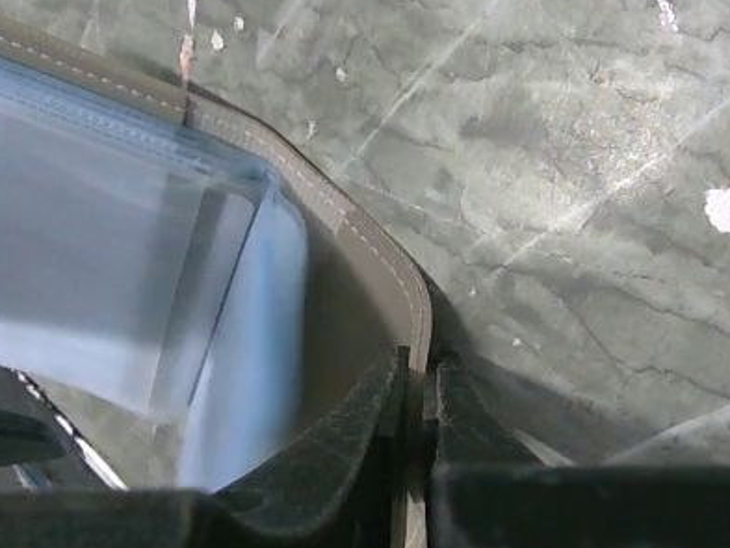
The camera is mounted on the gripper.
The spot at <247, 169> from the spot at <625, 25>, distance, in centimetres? ~8.7 centimetres
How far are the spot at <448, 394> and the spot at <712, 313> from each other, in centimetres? ~4.3 centimetres
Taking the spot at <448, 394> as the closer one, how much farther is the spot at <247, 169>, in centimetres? ~4.9 centimetres
